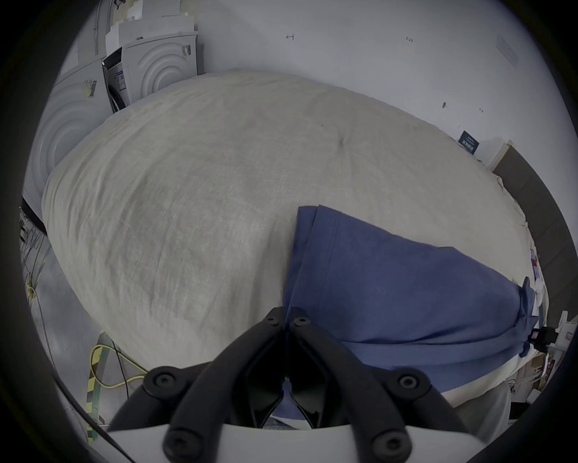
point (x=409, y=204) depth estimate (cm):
20.3
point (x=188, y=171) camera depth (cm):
18.6
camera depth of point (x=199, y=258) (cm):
13.3
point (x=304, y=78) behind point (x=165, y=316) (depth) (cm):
60.0
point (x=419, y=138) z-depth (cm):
38.4
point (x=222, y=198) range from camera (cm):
16.8
